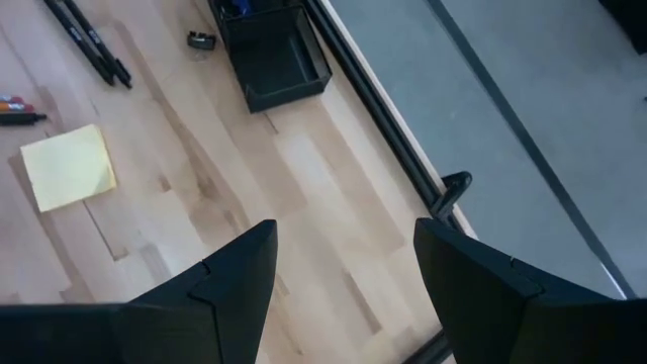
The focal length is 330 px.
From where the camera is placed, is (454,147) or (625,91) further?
(625,91)

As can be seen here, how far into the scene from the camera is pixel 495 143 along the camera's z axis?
1506 mm

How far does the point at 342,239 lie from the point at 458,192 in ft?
0.527

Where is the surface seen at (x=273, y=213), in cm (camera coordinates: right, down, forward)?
(-6.1, 3.9, 40.2)

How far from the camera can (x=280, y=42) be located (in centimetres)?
44.6

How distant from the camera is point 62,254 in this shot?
0.344 m

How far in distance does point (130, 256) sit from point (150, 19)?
293 millimetres

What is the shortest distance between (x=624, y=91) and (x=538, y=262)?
1.111 m

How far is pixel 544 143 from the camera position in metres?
1.567

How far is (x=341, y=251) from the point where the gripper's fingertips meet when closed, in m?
0.309

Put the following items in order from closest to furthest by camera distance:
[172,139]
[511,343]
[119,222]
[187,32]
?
[511,343] < [119,222] < [172,139] < [187,32]

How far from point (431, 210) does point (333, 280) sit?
0.513 ft

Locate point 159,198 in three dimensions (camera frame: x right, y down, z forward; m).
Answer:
(-0.188, 0.019, 0.377)

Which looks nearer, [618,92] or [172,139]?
[172,139]

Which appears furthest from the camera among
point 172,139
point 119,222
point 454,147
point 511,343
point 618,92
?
point 618,92

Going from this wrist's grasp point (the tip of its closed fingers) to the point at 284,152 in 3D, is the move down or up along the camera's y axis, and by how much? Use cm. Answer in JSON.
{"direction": "up", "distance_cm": 5.6}

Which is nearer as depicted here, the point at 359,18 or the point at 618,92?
the point at 359,18

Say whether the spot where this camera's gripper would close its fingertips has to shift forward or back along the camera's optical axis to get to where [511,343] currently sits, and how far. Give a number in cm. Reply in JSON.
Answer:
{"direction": "back", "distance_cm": 4.6}

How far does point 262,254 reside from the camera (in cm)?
8.5

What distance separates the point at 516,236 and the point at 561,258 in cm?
24.7

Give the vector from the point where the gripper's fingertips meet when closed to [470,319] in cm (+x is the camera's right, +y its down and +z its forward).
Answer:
(2.4, 1.3, -3.3)

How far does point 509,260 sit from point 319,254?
0.341 m

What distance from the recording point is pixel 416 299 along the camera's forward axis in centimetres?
42.0

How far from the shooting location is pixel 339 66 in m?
0.464

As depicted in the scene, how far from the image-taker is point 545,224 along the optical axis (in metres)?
1.477

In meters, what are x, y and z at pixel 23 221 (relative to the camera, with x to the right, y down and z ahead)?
(-0.314, 0.042, 0.342)

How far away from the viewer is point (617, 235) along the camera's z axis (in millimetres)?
1548
